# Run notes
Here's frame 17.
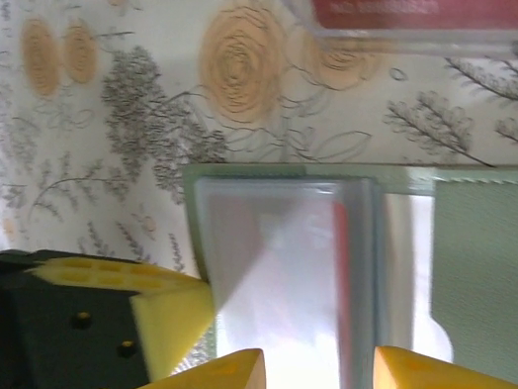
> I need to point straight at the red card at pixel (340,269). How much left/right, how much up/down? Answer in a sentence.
Shift 0.7cm to the right and 0.9cm up.
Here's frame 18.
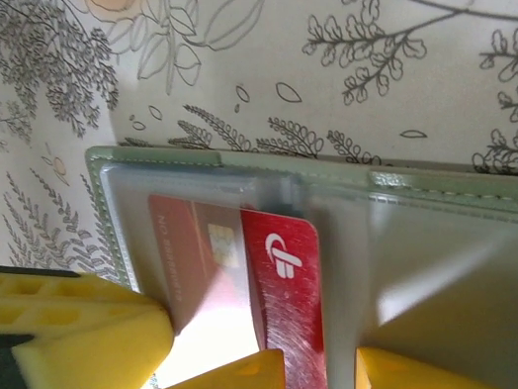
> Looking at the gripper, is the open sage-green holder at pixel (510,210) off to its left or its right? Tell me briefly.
Right, no doubt.
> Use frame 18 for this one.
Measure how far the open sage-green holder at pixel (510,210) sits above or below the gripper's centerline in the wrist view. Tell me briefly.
About 4.5cm up.
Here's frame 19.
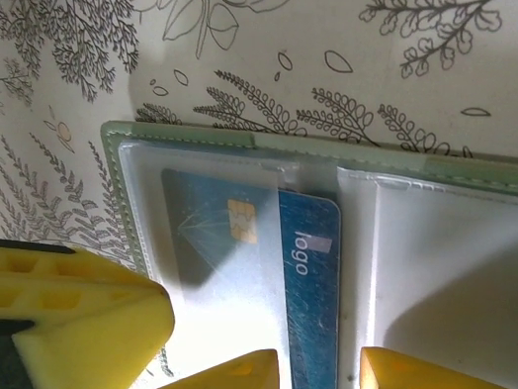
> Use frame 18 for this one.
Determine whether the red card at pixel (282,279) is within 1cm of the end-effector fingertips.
No
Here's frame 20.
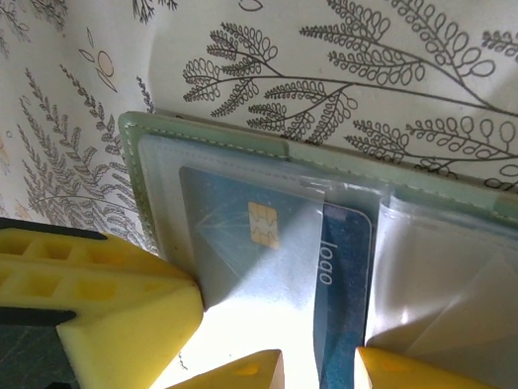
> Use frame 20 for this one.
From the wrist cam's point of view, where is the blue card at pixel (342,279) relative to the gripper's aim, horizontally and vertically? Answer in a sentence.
Shift it 0.5cm to the right and 2.3cm up.
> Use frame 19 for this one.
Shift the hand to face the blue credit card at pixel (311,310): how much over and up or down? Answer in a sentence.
Shift it 0.2cm to the left and 0.6cm up.
